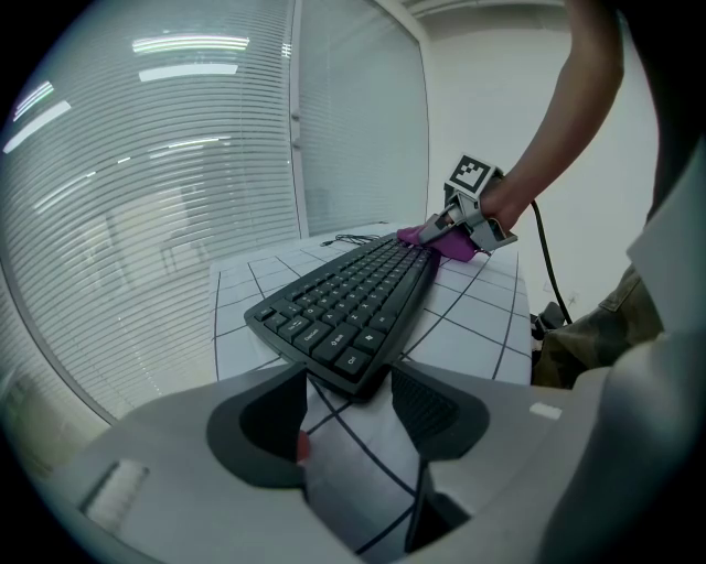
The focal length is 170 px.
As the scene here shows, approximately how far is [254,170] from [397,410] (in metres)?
0.64

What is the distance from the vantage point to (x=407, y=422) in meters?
0.07

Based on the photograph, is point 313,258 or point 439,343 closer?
point 439,343

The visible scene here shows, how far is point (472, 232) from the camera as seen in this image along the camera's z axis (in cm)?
25.4

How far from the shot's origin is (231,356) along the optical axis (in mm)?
130

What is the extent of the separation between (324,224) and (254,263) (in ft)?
1.27

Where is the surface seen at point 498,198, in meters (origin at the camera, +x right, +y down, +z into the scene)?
(0.227, -0.128, 0.193)

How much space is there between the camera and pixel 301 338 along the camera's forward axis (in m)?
0.12

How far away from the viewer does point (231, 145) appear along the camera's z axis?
34.4 centimetres

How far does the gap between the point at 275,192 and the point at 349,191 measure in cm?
33.8

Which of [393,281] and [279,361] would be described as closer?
[279,361]

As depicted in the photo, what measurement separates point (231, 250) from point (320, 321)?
0.49 meters

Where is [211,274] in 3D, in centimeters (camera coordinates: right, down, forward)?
(-34.0, -1.5, 33.2)

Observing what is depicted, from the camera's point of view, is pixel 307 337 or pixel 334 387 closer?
pixel 334 387

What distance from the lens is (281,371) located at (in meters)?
0.07

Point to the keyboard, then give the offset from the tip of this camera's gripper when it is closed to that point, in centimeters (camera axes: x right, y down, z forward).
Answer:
(353, 303), offset (-0.6, -3.1, 5.2)

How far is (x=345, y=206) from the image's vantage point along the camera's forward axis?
717 mm

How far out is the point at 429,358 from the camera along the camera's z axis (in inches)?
4.95
